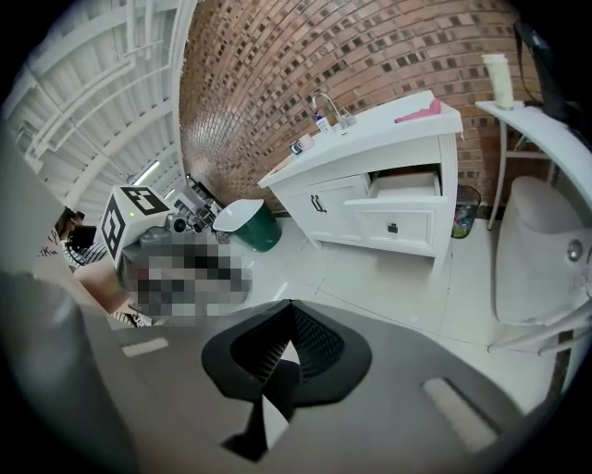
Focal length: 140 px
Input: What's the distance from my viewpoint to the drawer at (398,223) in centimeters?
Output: 38.5
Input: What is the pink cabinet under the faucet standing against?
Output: The cabinet is white, not pink, and it stands against a brick-patterned wall.
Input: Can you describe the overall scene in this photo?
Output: A wide fisheye view shows an indoor space with a brick-patterned wall, a pale shiny floor and a white ceiling with exposed beams and pipes. A white cabinet with a faucet on top stands against the wall, with a bin on either side of it. The dark jaws of a gripper are in the foreground, and a person whose image is partly pixelated is off to the left.
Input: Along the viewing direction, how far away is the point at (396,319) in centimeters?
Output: 59.7
